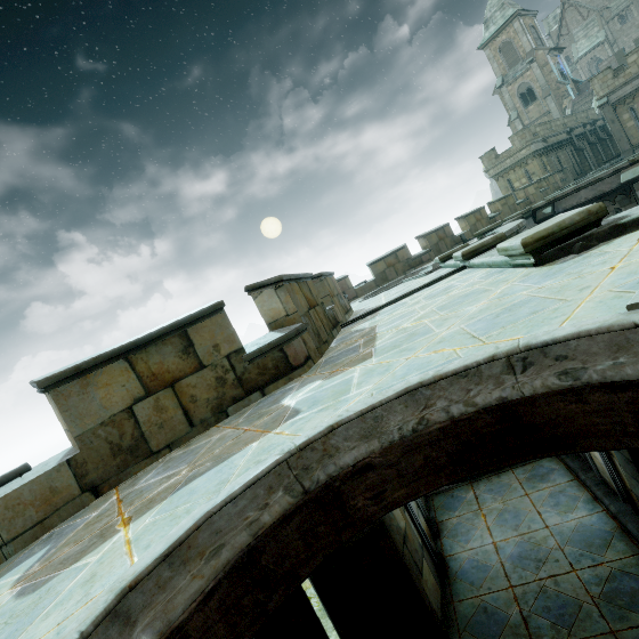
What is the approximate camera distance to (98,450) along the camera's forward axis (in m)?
4.04

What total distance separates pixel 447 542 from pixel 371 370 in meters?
5.65

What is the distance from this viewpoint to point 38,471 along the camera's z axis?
3787mm

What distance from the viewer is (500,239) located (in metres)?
7.46

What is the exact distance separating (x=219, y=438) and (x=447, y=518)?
6155 millimetres

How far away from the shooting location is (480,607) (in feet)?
18.7

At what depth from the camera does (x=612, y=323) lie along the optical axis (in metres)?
1.85

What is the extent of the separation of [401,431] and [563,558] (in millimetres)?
5667

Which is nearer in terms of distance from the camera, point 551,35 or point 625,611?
point 625,611

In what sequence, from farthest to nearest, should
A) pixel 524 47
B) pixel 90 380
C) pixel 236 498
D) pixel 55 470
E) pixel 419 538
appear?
pixel 524 47
pixel 419 538
pixel 90 380
pixel 55 470
pixel 236 498

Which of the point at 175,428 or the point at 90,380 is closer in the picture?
the point at 90,380

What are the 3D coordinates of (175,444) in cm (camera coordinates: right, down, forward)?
(-179, 155, 447)

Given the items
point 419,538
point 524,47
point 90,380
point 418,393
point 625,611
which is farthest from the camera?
point 524,47

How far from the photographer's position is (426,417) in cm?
231

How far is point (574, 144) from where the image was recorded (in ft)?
112

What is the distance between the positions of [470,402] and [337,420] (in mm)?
836

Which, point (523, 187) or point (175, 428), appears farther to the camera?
point (523, 187)

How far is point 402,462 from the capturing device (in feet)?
7.79

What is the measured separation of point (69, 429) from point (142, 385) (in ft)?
2.79

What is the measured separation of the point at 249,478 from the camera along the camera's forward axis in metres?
2.19

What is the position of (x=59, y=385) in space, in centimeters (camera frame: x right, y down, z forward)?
(-288, 73, 397)

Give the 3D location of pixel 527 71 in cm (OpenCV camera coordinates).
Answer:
(2631, -3138, 4679)

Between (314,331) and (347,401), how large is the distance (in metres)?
3.27
